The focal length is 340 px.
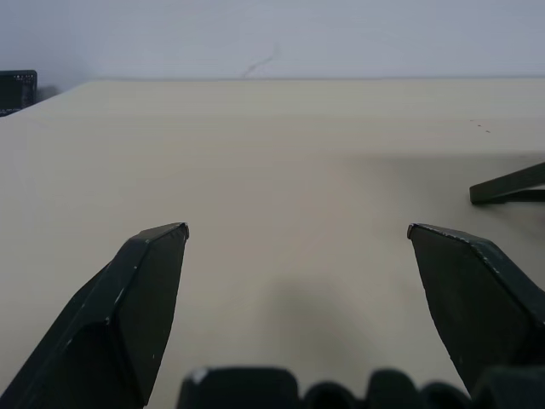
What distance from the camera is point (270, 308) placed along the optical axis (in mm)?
148

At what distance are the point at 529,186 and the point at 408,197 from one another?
0.072 meters

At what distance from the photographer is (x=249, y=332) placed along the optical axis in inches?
5.28

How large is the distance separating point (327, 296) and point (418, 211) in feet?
0.374

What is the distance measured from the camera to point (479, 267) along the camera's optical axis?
0.236 ft

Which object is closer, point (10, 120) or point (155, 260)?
point (155, 260)

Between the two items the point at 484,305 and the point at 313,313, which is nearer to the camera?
the point at 484,305

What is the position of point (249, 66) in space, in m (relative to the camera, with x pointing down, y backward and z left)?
(-0.227, -0.545, 0.038)

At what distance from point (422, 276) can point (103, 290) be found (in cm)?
8.1

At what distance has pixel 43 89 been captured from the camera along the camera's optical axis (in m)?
0.563

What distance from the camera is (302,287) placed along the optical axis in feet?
0.531

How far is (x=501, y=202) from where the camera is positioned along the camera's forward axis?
9.27 inches

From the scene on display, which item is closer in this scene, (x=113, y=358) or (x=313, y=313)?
(x=113, y=358)

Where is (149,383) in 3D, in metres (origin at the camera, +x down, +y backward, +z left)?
(0.039, -0.072, 0.027)

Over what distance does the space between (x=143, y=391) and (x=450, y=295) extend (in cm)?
7.3

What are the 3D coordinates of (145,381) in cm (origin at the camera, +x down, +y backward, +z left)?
(3.7, -7.0, 2.7)

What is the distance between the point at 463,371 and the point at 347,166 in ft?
0.750

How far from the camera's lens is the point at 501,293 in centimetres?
6.5

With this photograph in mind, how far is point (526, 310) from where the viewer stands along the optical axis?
61mm

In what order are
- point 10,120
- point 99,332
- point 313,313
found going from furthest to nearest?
point 10,120
point 313,313
point 99,332

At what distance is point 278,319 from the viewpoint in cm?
14.3

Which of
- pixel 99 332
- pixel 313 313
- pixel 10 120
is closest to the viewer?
pixel 99 332

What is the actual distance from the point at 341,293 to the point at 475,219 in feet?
0.421
